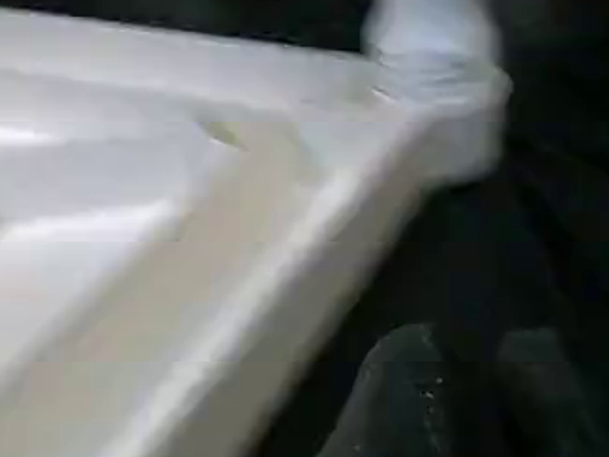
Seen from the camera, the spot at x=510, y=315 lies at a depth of 232 millimeters.
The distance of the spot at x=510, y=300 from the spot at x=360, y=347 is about 53 millimeters.
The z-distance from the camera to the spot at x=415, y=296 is 241 millimeters.
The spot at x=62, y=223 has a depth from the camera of 291 millimeters.
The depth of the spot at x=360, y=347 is 226 millimeters.
